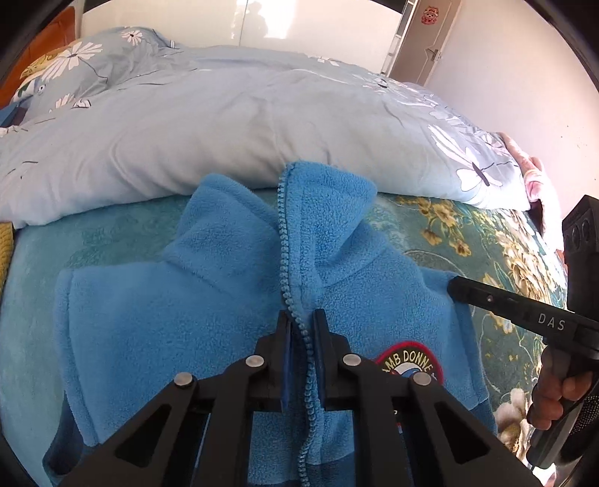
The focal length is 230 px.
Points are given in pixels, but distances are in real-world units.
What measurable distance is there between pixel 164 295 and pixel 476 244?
0.38m

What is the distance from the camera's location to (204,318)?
0.11 metres

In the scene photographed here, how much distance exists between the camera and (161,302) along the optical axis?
10.9 cm

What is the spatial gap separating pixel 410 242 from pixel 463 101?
2.56 meters

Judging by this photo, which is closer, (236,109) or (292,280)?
(292,280)

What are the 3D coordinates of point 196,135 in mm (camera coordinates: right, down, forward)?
(-103, -125, 193)

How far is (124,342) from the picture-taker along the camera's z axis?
0.293ft

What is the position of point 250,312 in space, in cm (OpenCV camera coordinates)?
(-2.7, 3.0, 12.3)

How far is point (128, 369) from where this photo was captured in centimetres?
8.4

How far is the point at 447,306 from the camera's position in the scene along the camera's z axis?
15.3 centimetres

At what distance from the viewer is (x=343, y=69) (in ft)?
2.26

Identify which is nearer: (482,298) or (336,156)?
(482,298)

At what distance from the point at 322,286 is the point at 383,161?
19.4 centimetres

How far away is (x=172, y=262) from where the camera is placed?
0.425 ft

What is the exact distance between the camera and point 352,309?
0.14m

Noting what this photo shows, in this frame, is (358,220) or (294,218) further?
(358,220)

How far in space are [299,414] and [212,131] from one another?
251 mm

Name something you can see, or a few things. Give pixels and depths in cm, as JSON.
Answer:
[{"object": "blue fleece jacket", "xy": [157, 337], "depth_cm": 9.8}, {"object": "pale blue flowered duvet", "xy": [224, 124], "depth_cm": 20.8}, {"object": "round red chest badge", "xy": [410, 361], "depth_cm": 12.4}]
